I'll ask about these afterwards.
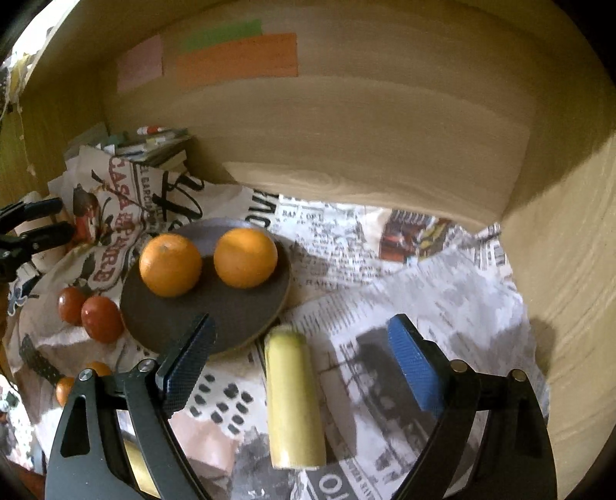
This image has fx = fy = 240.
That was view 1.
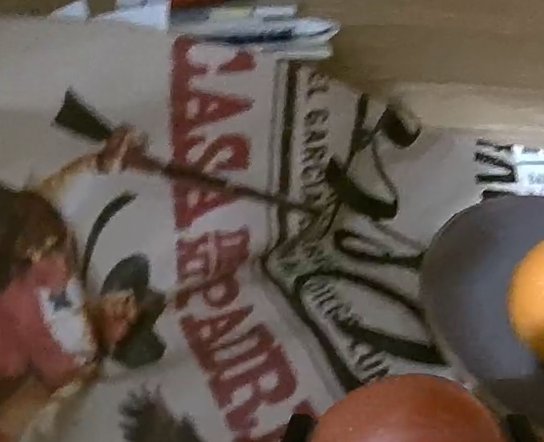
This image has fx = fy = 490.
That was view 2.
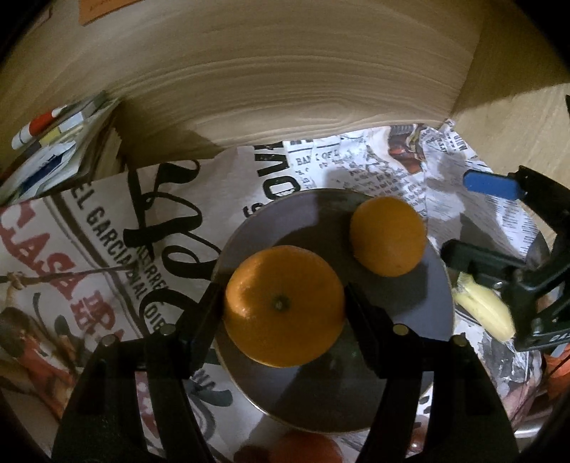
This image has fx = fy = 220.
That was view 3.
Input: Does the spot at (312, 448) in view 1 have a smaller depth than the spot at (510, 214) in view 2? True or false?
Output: True
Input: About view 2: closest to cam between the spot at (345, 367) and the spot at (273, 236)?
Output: spot at (345, 367)
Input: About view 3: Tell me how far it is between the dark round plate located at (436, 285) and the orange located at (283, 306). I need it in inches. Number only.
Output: 5.8
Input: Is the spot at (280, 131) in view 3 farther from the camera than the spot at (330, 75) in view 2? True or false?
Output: False
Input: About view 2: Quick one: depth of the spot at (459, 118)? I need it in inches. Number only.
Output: 13.9
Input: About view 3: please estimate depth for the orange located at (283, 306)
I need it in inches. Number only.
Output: 3.5
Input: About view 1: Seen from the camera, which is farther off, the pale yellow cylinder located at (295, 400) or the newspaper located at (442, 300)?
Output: newspaper
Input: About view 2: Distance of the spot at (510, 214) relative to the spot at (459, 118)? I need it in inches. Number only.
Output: 4.3
